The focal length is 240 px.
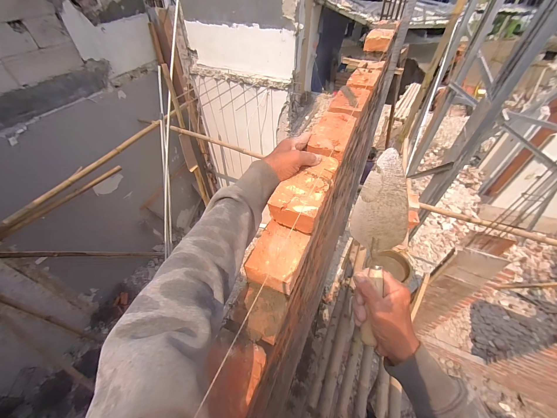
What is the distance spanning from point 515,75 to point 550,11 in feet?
1.193

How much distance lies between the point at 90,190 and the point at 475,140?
3.477 metres

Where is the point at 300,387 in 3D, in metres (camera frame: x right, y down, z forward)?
(0.218, 1.806, 2.380)

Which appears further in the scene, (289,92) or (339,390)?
(289,92)

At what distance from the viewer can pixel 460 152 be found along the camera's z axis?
85.94 inches

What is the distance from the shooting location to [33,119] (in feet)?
6.007

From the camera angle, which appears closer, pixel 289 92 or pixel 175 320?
pixel 175 320

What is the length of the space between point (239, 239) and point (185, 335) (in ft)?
0.446

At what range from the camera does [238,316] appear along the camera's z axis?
35.8 cm

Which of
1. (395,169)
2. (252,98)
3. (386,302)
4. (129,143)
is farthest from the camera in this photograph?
(252,98)

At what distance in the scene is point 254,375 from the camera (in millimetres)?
308

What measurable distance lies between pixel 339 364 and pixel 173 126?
265.3 cm

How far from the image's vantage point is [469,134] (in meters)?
2.076

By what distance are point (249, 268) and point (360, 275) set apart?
0.180 m

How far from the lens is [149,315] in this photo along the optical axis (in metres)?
0.236

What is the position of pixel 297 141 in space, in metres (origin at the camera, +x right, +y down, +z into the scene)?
(0.035, -0.124, 0.434)

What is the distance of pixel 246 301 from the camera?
373mm

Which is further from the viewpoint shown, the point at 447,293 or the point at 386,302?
the point at 447,293

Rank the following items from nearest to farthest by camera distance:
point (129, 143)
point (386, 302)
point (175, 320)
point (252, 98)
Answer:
point (175, 320), point (386, 302), point (129, 143), point (252, 98)

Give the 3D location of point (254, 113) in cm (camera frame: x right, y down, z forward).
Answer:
(-27.4, -110.7, 272.9)

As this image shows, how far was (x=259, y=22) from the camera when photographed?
2.127 meters

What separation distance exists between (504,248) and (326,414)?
160.0cm

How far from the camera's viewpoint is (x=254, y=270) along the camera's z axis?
35.3 centimetres
